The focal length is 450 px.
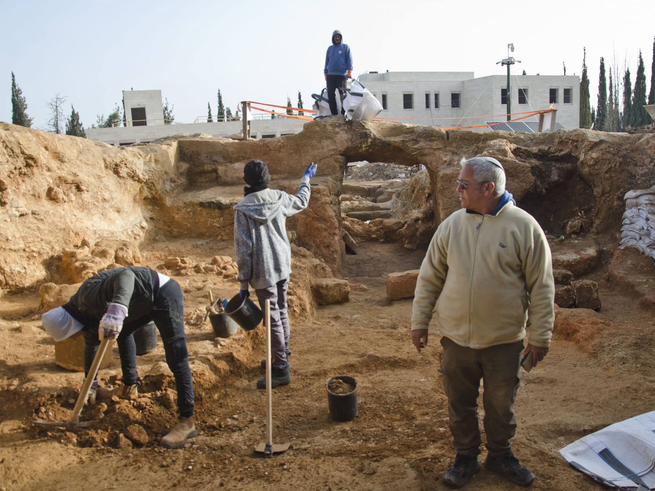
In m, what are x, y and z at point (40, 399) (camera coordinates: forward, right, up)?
(3.14, -1.96, -1.06)

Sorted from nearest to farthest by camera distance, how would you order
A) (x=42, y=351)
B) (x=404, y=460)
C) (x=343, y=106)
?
(x=404, y=460) → (x=42, y=351) → (x=343, y=106)

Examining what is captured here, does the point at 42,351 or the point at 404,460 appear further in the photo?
the point at 42,351

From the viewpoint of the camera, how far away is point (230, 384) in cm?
386

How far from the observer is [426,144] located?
861cm

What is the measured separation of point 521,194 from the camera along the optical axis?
8182 millimetres

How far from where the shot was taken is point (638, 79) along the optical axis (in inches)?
1307

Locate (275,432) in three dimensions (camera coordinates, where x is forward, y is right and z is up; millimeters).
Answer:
(3170, -362, -1317)

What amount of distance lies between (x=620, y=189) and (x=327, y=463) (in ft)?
24.7

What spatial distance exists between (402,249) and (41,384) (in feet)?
29.1

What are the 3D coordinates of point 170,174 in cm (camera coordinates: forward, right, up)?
(747, -257, 117)

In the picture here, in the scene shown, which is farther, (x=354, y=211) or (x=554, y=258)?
(x=354, y=211)

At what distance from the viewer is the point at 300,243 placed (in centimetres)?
768

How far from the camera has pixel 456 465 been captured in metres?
2.35

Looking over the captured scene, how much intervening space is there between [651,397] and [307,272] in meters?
4.24

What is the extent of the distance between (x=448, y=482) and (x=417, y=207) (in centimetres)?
1038

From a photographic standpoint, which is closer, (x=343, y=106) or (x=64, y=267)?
(x=64, y=267)

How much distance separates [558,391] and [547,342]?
5.34ft

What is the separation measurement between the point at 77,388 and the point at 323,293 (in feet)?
11.5

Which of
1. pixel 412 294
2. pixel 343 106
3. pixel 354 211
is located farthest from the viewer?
pixel 354 211

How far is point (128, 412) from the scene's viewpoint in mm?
3099

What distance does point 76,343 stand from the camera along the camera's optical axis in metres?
3.37

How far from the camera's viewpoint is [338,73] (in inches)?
318
